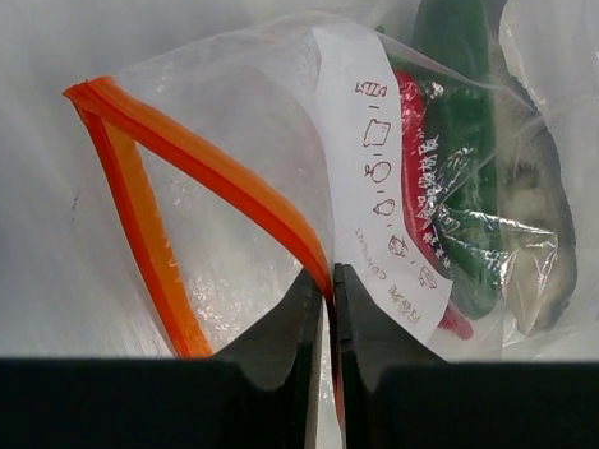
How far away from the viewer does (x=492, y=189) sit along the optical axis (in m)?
0.271

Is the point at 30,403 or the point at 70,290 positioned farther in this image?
the point at 70,290

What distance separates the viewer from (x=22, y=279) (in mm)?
186

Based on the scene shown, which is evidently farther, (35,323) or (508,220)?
(508,220)

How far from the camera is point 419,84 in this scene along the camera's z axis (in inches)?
9.27

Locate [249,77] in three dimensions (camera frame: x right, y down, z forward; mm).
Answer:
(-21, -64, 215)

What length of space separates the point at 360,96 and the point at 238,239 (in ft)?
0.268

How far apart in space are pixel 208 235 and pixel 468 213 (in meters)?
0.136

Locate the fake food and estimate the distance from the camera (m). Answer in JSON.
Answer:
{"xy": [457, 156], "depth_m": 0.252}

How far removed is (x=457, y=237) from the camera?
25.9cm

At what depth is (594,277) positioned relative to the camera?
35.3 centimetres

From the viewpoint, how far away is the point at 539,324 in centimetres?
32.0

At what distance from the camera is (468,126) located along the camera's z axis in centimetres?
25.5

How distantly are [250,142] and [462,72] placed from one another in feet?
0.406

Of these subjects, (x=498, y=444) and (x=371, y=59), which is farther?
(x=371, y=59)

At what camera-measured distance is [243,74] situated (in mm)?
215

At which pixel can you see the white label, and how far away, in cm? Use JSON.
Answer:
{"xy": [374, 176], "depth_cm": 20.3}

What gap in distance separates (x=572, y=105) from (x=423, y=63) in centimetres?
15.5

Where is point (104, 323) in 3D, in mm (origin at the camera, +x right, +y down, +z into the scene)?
(-76, 38, 200)
